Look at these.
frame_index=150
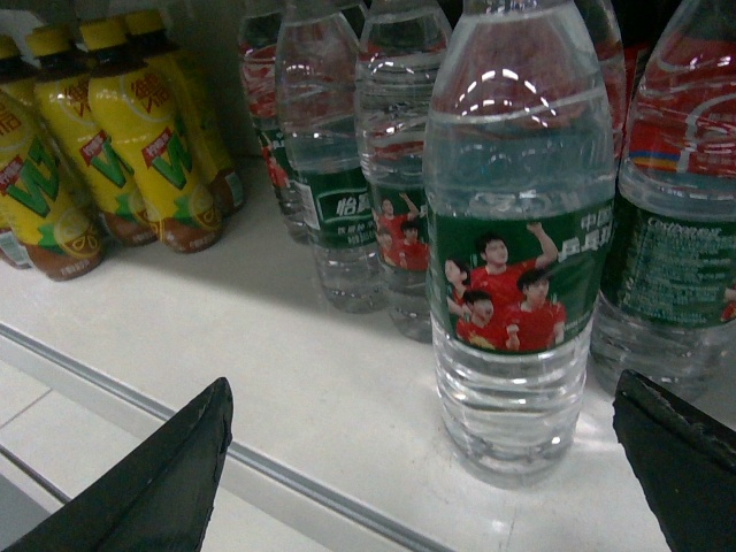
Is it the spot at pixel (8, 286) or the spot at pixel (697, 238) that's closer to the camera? the spot at pixel (697, 238)
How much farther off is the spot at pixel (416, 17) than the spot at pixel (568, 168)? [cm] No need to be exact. 8 cm
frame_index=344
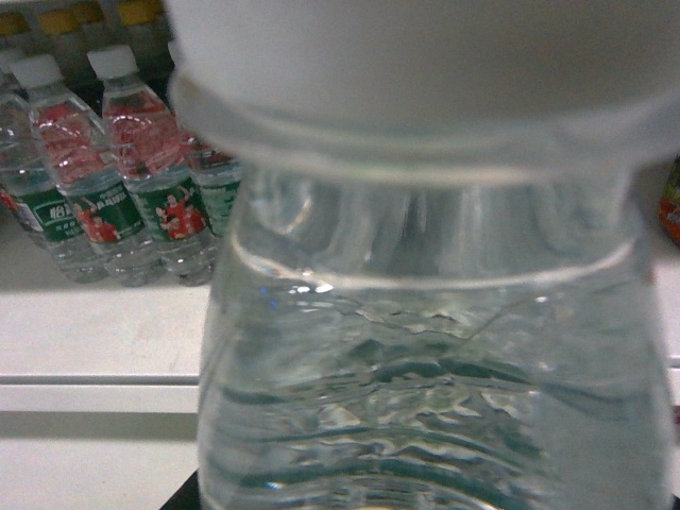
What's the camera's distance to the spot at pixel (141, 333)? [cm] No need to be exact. 40 cm
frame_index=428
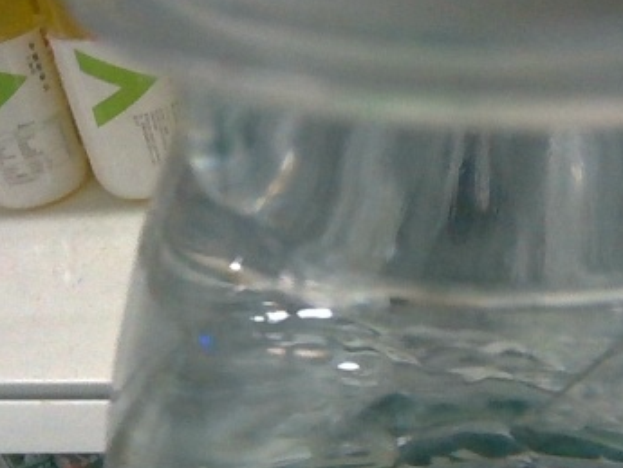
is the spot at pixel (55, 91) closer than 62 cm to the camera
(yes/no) yes
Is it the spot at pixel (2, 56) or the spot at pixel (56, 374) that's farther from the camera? the spot at pixel (2, 56)
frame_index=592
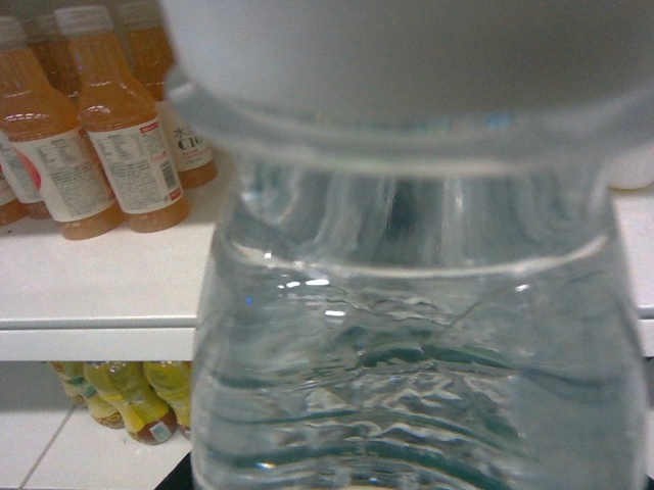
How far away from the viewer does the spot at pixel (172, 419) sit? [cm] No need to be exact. 55 cm
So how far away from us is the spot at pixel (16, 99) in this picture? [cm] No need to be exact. 35 cm
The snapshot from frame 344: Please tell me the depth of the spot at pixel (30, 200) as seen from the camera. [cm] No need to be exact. 40 cm
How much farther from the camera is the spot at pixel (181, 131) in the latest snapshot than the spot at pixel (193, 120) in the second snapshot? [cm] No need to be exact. 13 cm
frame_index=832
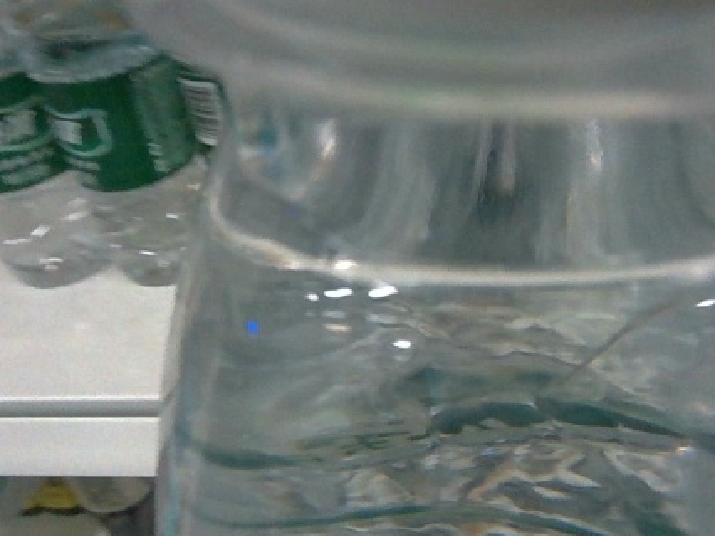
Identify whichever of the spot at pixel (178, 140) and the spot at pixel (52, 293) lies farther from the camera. the spot at pixel (52, 293)
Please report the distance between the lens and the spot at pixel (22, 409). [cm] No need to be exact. 31 cm
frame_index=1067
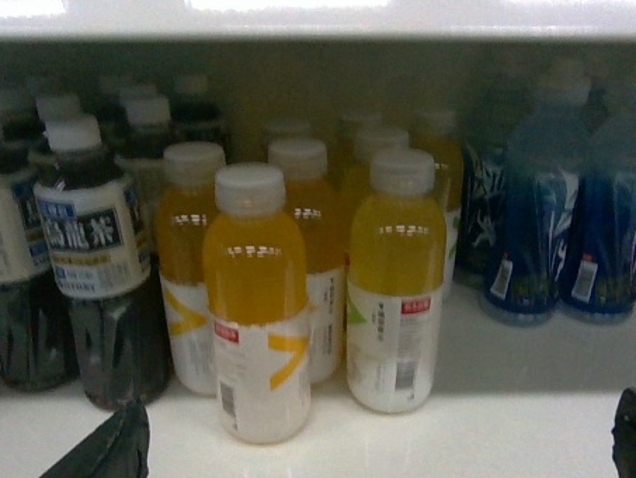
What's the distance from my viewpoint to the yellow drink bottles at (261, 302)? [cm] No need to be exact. 33 cm
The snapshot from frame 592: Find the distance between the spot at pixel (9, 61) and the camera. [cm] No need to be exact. 34 cm
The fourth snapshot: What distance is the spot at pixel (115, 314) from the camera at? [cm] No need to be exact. 31 cm
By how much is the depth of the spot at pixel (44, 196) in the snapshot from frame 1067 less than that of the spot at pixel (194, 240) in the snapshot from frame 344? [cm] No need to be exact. 7 cm
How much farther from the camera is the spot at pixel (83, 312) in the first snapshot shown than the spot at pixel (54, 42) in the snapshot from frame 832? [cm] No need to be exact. 12 cm
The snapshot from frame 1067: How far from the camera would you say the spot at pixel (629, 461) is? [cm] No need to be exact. 9 cm
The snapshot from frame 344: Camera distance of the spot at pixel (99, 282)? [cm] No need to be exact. 47 cm
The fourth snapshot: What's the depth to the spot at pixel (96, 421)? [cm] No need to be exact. 60 cm
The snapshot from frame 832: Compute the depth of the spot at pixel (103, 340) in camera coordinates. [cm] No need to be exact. 33 cm
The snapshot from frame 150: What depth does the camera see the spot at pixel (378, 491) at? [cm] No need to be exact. 23 cm
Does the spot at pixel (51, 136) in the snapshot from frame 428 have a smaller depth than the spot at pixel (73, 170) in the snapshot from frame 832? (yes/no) no
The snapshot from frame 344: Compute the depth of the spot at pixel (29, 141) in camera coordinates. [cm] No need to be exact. 38 cm
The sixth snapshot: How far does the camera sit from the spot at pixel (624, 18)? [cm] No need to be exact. 19 cm
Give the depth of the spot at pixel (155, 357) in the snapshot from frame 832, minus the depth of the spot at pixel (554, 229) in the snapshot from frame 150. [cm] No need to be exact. 18 cm
